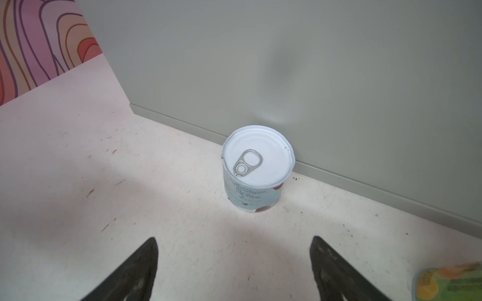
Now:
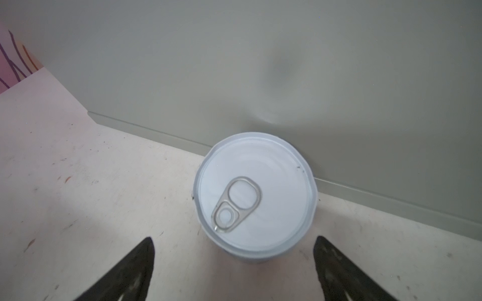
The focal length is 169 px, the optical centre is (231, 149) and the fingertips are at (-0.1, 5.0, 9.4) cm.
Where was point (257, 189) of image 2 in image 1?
[260, 156]
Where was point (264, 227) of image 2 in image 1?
[264, 175]
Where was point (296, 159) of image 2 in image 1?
[285, 143]
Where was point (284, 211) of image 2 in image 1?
[275, 168]
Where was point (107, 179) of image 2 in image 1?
[145, 154]
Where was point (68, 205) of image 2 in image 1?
[117, 169]
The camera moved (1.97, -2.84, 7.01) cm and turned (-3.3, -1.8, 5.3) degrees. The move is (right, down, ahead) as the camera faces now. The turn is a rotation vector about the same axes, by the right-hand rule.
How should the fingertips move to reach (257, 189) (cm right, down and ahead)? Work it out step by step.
In image 1: (260, 156)
Lens distortion: small
Without the rotation = (260, 156) rotated by (3.3, 1.8, -5.3) degrees = (266, 143)
Parallax in y = 143 - 189 = -46 px
Pixels from centre = 143 - 149 = -6 px
Depth = (focal length * move down - pixels from centre * move ahead) / parallax = (169 * (-2.84) - (-6) * 7.01) / (-46) = (-479.96 - (-42.06)) / (-46) = -437.9 / (-46) = 9.5 cm
Right of the camera ~ 1.5 cm
Down from the camera ~ 2.1 cm
Offset = (right, down, depth) - fingertips = (1.5, 2.1, 9.5) - (-0.1, 5.0, 9.4) = (1.6, -2.9, 0.1) cm
Between the fingers? no
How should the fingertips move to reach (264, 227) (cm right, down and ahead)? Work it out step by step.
In image 1: (264, 175)
Lens distortion: small
Without the rotation = (264, 175) rotated by (3.3, 1.8, -5.3) degrees = (271, 162)
Parallax in y = 162 - 227 = -65 px
Pixels from centre = 162 - 149 = 13 px
Depth = (focal length * move down - pixels from centre * move ahead) / parallax = (169 * (-2.84) - 13 * 7.01) / (-65) = (-479.96 - 91.13) / (-65) = -571.09 / (-65) = 8.8 cm
Right of the camera ~ 1.8 cm
Down from the camera ~ 3.8 cm
Offset = (right, down, depth) - fingertips = (1.8, 3.8, 8.8) - (-0.1, 5.0, 9.4) = (1.9, -1.2, -0.6) cm
Between the fingers? maybe
